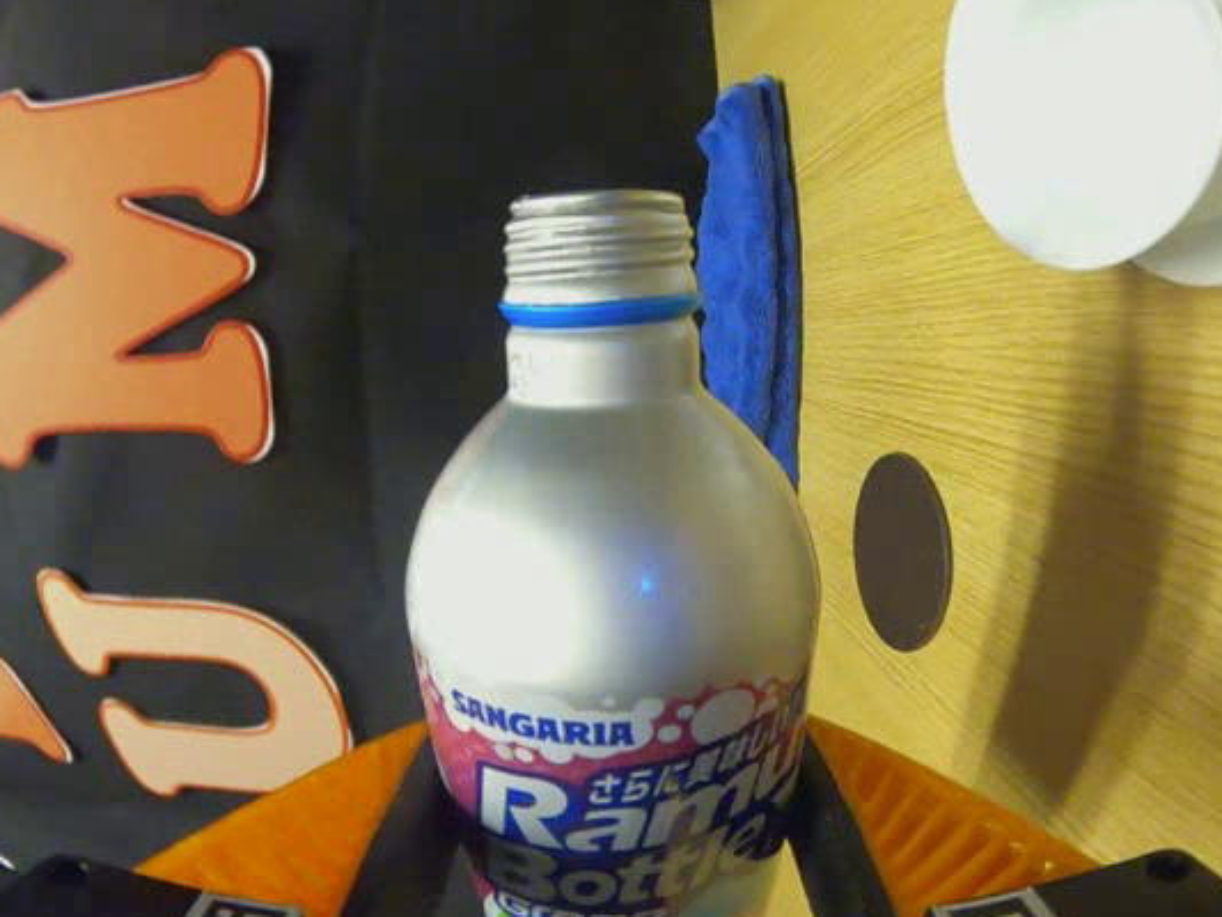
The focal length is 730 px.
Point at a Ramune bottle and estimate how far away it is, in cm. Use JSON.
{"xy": [613, 624], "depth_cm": 8.8}
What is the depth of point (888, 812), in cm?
9.8
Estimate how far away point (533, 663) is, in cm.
9.0
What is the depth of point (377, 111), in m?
0.51
